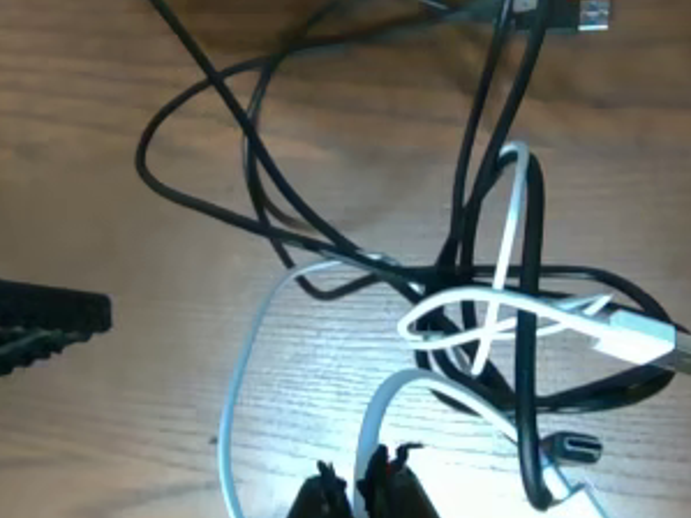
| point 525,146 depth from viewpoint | 34.8cm |
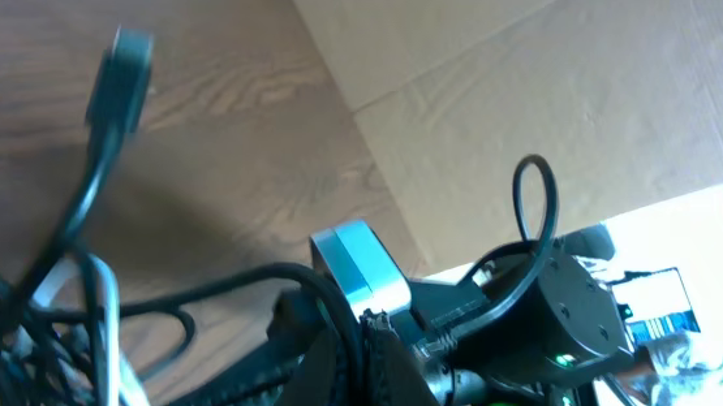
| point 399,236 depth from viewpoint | 89.4cm |
